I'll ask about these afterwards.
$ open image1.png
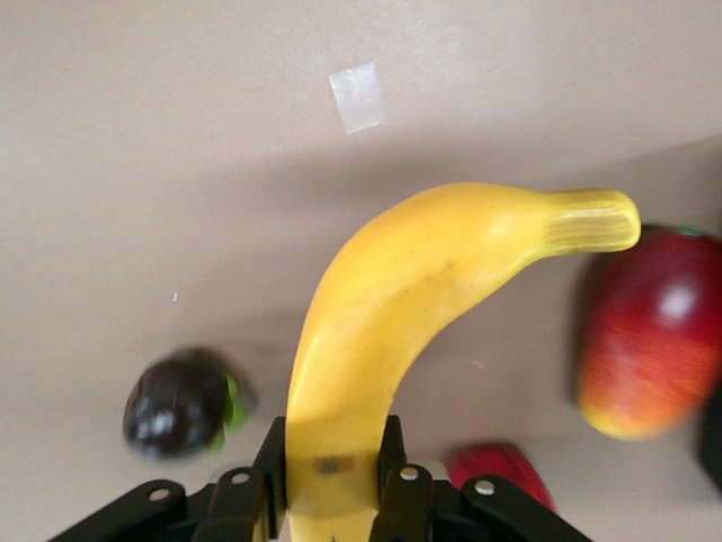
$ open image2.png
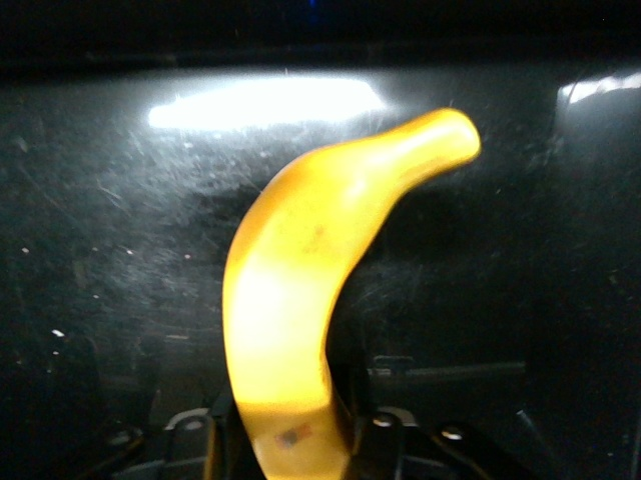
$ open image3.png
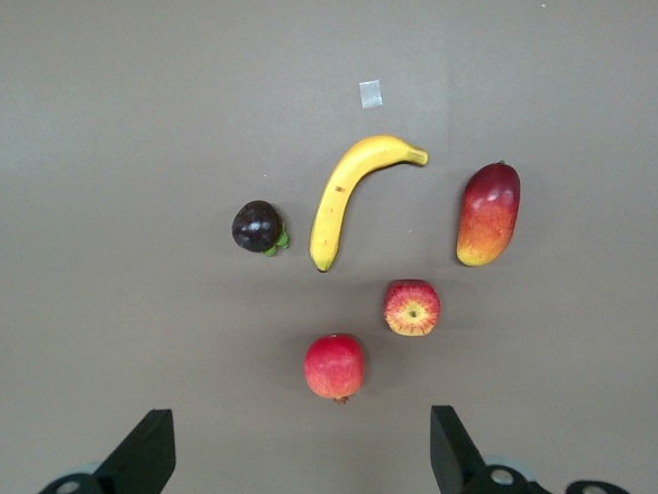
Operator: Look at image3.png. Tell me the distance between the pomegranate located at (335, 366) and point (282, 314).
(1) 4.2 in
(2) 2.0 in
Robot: (1)
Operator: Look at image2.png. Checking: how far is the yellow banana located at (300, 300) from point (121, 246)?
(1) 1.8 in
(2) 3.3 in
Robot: (2)
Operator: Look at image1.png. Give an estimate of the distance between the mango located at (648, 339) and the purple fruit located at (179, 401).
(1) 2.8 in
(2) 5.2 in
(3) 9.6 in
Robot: (3)
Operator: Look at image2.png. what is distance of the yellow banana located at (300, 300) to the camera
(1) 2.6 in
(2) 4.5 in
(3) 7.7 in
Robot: (2)
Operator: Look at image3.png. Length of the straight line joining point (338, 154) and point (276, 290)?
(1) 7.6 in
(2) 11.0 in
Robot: (1)
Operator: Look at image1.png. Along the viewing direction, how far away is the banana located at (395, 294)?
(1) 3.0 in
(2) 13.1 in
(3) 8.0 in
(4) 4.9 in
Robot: (4)
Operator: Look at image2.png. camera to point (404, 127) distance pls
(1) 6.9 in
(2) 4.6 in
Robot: (2)
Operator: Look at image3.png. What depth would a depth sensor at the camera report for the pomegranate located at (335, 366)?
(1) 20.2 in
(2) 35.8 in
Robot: (1)
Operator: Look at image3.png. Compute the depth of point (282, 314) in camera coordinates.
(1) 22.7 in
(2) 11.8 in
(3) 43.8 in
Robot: (1)
